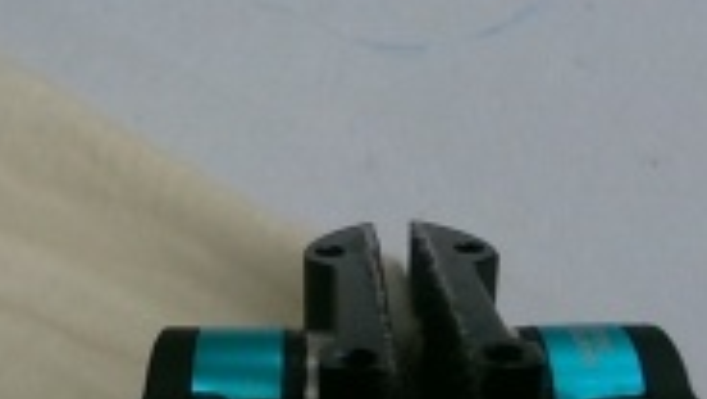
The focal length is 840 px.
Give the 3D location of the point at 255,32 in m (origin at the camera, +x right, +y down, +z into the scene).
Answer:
(-0.019, -0.032, 0.162)

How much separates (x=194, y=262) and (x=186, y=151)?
1.52 inches

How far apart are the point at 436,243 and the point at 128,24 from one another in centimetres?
8.9

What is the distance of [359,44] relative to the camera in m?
0.163

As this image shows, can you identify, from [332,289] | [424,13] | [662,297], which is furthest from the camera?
[424,13]

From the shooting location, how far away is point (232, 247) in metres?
0.110

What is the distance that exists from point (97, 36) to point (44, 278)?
0.204 ft

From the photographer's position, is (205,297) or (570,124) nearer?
(205,297)

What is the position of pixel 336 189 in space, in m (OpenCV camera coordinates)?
(-0.003, -0.001, 0.143)

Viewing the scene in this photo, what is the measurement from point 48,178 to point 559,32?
101mm

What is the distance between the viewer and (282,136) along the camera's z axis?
0.486ft

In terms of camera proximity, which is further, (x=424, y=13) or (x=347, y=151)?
(x=424, y=13)

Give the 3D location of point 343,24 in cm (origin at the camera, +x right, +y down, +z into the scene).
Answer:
(-0.2, -3.4, 16.5)

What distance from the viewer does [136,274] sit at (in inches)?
4.38

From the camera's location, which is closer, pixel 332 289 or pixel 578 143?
pixel 332 289

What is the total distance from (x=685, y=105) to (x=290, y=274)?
9.0 centimetres

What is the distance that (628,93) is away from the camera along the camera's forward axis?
0.527ft

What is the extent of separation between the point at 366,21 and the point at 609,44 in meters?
0.047

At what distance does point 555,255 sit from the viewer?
0.454 feet

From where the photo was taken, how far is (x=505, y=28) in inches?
6.61

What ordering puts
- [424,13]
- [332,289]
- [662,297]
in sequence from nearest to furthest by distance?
[332,289] < [662,297] < [424,13]

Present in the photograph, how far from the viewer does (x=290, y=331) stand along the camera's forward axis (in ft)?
0.278

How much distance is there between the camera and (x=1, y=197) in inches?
5.07
